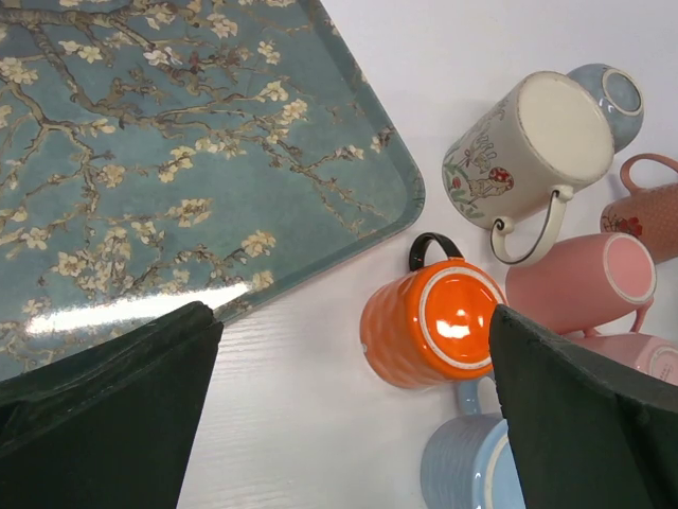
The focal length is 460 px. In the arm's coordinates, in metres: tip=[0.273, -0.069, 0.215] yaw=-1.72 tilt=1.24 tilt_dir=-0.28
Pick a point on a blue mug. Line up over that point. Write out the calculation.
Blue mug: at (469, 476)
Spot straight below the gripper: (260, 367)
Gap right in the picture ≈ 0.124 m
Gap up in the picture ≈ -0.068 m
Picture right, in the arm's axes = (cos(yaw), sin(yaw)) = (cos(-1.72), sin(-1.72)) = (-0.149, -0.989)
Picture up, in the arm's axes = (-sin(yaw), cos(yaw)) = (0.989, -0.149)
Move = gap right * picture right + gap up * picture up = 0.124 * (-0.149, -0.989) + (-0.068) * (0.989, -0.149) = (-0.086, -0.113) m
Goal = tip + move = (0.273, -0.069) + (-0.086, -0.113) = (0.187, -0.182) m
Distance to move = sqrt((-0.086)^2 + (-0.113)^2) = 0.142 m
Lined up before moving (within 0.02 m)? 0.142 >= 0.02, so no
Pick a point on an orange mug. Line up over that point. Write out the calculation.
Orange mug: at (429, 312)
Spot straight below the gripper: (260, 367)
Gap right in the picture ≈ 0.096 m
Gap up in the picture ≈ 0.033 m
Picture right, in the arm's axes = (cos(yaw), sin(yaw)) = (cos(-1.72), sin(-1.72)) = (-0.149, -0.989)
Picture up, in the arm's axes = (-sin(yaw), cos(yaw)) = (0.989, -0.149)
Move = gap right * picture right + gap up * picture up = 0.096 * (-0.149, -0.989) + 0.033 * (0.989, -0.149) = (0.018, -0.100) m
Goal = tip + move = (0.273, -0.069) + (0.018, -0.100) = (0.291, -0.169) m
Distance to move = sqrt(0.018^2 + (-0.100)^2) = 0.102 m
Lined up before moving (within 0.02 m)? 0.102 >= 0.02, so no
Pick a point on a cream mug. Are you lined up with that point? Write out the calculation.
Cream mug: at (535, 151)
Spot straight below the gripper: (260, 367)
Gap right in the picture ≈ 0.177 m
Gap up in the picture ≈ 0.157 m
Picture right, in the arm's axes = (cos(yaw), sin(yaw)) = (cos(-1.72), sin(-1.72)) = (-0.149, -0.989)
Picture up, in the arm's axes = (-sin(yaw), cos(yaw)) = (0.989, -0.149)
Move = gap right * picture right + gap up * picture up = 0.177 * (-0.149, -0.989) + 0.157 * (0.989, -0.149) = (0.129, -0.198) m
Goal = tip + move = (0.273, -0.069) + (0.129, -0.198) = (0.402, -0.267) m
Distance to move = sqrt(0.129^2 + (-0.198)^2) = 0.236 m
Lined up (within 0.02 m)? 0.236 >= 0.02, so no
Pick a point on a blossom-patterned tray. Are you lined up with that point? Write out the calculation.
Blossom-patterned tray: at (161, 161)
Spot straight below the gripper: (260, 367)
Gap right in the picture ≈ -0.087 m
Gap up in the picture ≈ 0.146 m
Picture right, in the arm's axes = (cos(yaw), sin(yaw)) = (cos(-1.72), sin(-1.72)) = (-0.149, -0.989)
Picture up, in the arm's axes = (-sin(yaw), cos(yaw)) = (0.989, -0.149)
Move = gap right * picture right + gap up * picture up = -0.087 * (-0.149, -0.989) + 0.146 * (0.989, -0.149) = (0.157, 0.064) m
Goal = tip + move = (0.273, -0.069) + (0.157, 0.064) = (0.430, -0.005) m
Distance to move = sqrt(0.157^2 + 0.064^2) = 0.170 m
Lined up (within 0.02 m)? 0.170 >= 0.02, so no
